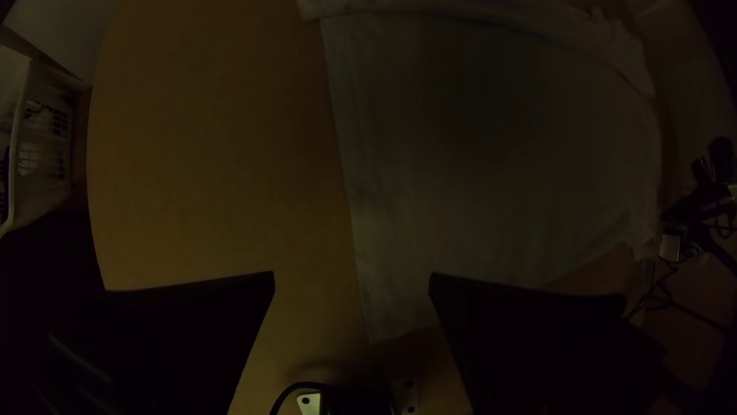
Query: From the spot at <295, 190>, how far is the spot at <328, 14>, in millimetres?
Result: 162 mm
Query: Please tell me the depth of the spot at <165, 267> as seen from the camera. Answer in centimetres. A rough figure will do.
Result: 19 cm
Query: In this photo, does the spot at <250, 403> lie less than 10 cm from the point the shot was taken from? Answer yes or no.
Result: No
